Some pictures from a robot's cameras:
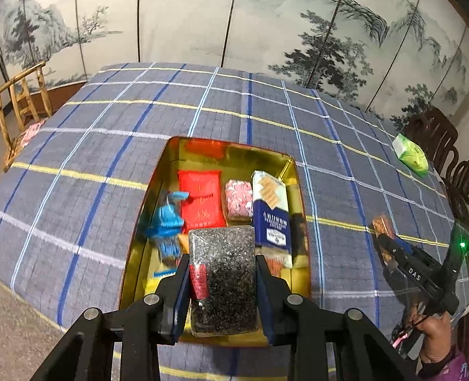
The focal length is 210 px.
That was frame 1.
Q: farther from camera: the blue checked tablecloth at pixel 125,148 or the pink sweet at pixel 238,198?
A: the blue checked tablecloth
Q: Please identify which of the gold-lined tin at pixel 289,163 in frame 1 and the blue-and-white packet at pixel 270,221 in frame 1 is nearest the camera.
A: the blue-and-white packet
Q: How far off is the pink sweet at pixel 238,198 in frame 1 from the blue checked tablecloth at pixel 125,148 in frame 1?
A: 20.8cm
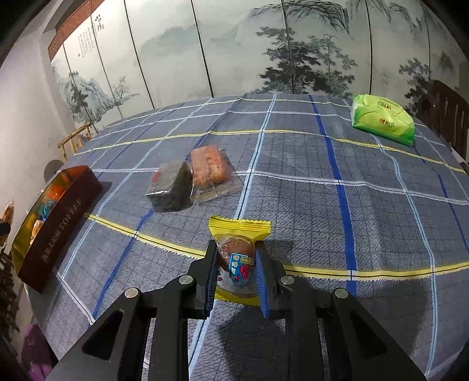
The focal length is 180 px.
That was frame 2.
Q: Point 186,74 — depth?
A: 92.4cm
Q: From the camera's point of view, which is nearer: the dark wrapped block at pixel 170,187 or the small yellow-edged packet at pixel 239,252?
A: the small yellow-edged packet
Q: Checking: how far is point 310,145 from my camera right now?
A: 24.1cm
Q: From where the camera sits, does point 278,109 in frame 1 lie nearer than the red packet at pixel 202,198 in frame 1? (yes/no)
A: no
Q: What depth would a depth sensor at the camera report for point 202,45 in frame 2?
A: 75.9cm
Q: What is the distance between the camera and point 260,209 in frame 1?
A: 23.7cm
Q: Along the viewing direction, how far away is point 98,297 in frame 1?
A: 16.9cm
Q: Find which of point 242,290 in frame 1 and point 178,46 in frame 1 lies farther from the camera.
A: point 178,46 in frame 1
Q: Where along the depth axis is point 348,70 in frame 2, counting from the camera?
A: 65.6cm
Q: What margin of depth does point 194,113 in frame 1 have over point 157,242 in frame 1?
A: 18.5cm
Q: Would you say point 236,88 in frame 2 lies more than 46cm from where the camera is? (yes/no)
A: yes
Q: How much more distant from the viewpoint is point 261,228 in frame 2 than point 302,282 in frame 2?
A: 4.7cm
